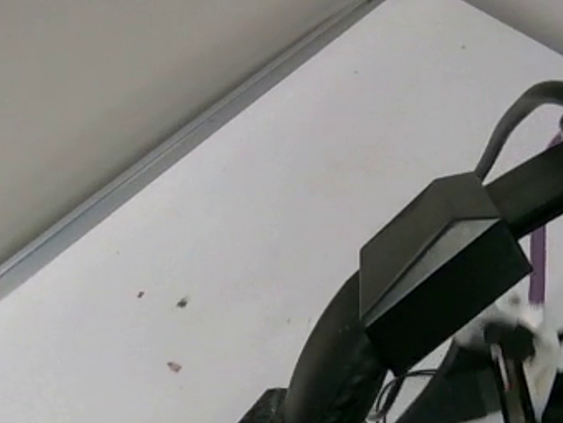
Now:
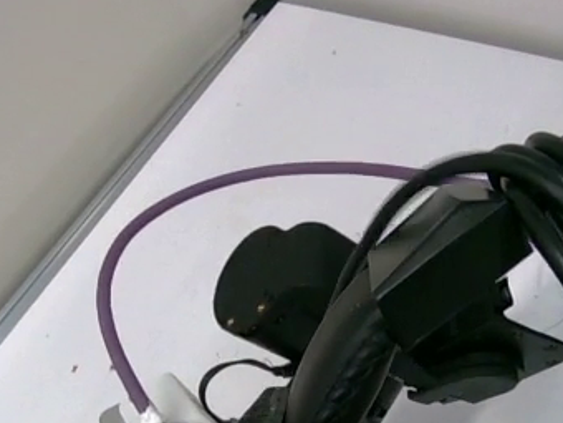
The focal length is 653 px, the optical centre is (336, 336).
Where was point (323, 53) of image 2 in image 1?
[451, 44]
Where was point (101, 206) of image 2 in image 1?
[194, 135]
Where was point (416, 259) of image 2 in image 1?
moved
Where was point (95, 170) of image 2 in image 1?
[196, 96]
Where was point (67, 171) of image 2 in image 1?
[170, 91]
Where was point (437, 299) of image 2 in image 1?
moved
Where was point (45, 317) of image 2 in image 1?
[116, 233]
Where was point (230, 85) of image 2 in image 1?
[350, 48]
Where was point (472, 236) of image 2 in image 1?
moved
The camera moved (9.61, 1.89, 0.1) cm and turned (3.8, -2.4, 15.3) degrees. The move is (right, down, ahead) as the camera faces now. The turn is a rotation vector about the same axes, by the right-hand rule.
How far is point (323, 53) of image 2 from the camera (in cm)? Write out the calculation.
Same point in image 1: (451, 44)
Lens distortion: small
Corrected for the turn = (451, 44) rotated by (-3.8, 2.4, -15.3) degrees = (401, 70)
Disparity in x = 401 - 323 = 78 px
Pixels from centre = 401 - 336 = 65 px
Depth = (focal length * move right - pixels from centre * move ahead) / disparity = (653 * 9.61 - 65 * 0.1) / 78 = (6275.33 - 6.5) / 78 = 6268.83 / 78 = 80.4 cm
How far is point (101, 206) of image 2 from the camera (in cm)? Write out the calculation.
Same point in image 1: (194, 135)
Lens distortion: small
Corrected for the turn = (194, 135) rotated by (-3.8, 2.4, -15.3) degrees = (183, 222)
Disparity in x = 183 - 101 = 82 px
Pixels from centre = 183 - 336 = -153 px
Depth = (focal length * move right - pixels from centre * move ahead) / disparity = (653 * 9.61 - (-153) * 0.1) / 82 = (6275.33 - (-15.3)) / 82 = 6290.63 / 82 = 76.7 cm
